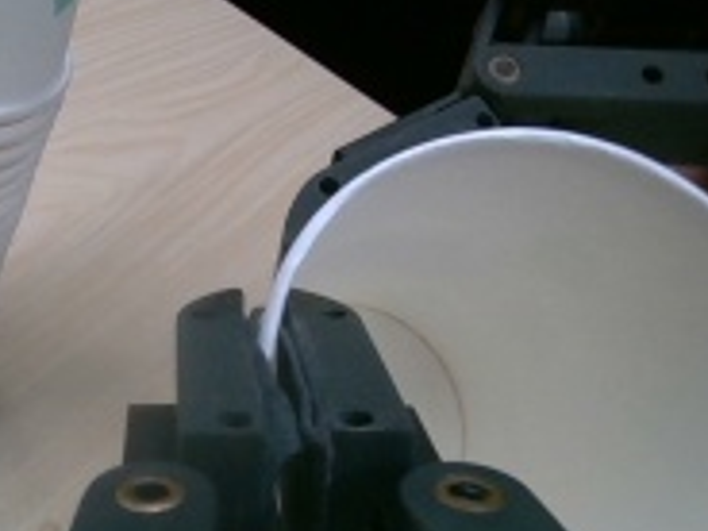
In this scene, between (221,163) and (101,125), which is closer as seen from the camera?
(101,125)

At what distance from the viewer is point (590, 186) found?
0.380 ft

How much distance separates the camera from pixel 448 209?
0.132 meters

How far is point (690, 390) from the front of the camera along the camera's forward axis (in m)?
0.131

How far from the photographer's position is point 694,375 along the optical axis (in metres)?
0.130

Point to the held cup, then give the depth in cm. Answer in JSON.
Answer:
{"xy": [613, 355], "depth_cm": 14.6}

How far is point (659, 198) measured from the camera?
11.1 cm

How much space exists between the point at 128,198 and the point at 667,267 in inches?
9.72

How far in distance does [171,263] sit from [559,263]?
200mm

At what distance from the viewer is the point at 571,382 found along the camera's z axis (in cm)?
15.9

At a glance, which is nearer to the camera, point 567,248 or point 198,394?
point 198,394

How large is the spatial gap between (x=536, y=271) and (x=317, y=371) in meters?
0.067

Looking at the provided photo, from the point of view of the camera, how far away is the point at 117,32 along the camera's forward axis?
0.443m

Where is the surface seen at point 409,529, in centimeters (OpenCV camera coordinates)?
(0.4, 2.1, 6.8)

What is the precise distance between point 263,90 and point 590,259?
1.230ft

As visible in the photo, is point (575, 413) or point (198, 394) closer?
point (198, 394)

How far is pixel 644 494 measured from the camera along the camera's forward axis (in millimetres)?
138

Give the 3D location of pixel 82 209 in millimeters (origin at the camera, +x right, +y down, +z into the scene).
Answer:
(-103, -22, 307)
